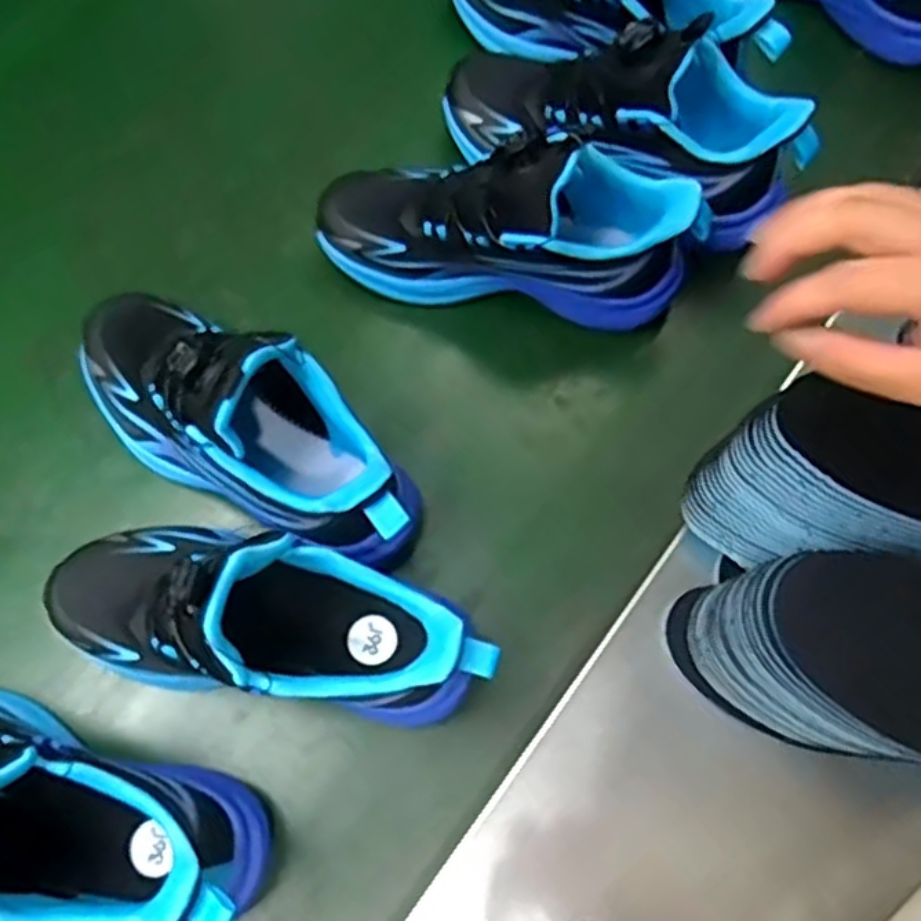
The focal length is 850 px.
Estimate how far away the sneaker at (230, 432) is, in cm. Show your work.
Opposite edges: (79, 346), (422, 510)
Actual size across the view: about 21.3 cm
Size in pixels = sqrt((422 - 79)^2 + (510 - 346)^2) = 380 px
Depth = focal length * actual size / size in pixels = 850 * 21.3 / 380 = 47.6 cm
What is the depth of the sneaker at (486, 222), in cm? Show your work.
Opposite edges: (324, 191), (697, 240)
Actual size across the view: about 23.5 cm
Size in pixels = sqrt((697 - 324)^2 + (240 - 191)^2) = 376 px
Depth = focal length * actual size / size in pixels = 850 * 23.5 / 376 = 53.1 cm
